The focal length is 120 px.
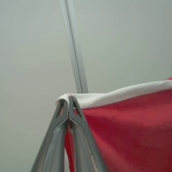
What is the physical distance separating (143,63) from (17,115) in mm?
851

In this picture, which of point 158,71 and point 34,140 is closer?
point 34,140

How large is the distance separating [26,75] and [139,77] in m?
0.720

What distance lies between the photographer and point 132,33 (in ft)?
2.653

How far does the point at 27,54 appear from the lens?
0.519 m

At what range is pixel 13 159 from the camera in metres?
0.473

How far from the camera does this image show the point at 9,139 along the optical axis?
47.0 centimetres

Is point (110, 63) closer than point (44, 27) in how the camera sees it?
No

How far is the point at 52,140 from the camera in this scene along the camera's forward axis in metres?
0.061

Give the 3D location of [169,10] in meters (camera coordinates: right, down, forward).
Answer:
(0.631, -0.577, 0.951)

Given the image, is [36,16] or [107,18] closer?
[36,16]

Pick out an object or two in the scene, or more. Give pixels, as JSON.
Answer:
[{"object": "garment", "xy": [144, 124]}]

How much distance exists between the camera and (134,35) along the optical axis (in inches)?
32.19

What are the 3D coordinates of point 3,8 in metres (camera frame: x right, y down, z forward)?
(-0.358, -0.342, 0.466)

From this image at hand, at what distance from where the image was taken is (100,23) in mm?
701

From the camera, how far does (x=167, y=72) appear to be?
3.193ft

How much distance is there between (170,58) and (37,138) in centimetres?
111.5

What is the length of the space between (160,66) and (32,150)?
1.021 meters
